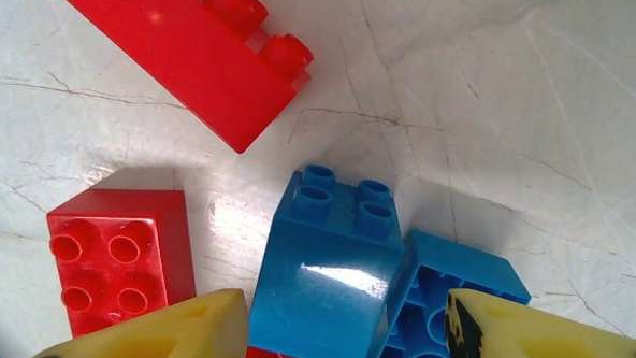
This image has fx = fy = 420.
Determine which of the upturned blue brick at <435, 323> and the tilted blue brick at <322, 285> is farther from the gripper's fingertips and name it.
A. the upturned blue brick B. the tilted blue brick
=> A
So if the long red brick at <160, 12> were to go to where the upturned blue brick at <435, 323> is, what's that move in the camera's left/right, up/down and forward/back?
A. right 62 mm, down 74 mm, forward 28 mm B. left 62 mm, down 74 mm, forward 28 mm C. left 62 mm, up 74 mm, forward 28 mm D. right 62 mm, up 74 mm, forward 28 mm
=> A
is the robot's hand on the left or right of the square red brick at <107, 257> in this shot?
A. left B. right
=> B
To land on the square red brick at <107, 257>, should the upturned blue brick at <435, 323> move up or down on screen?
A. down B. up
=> B
